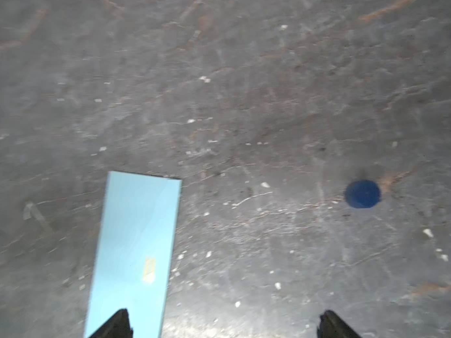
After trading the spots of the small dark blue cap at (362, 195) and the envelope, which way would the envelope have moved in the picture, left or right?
right
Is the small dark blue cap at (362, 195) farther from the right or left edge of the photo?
left
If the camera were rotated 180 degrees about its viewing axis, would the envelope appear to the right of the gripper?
yes
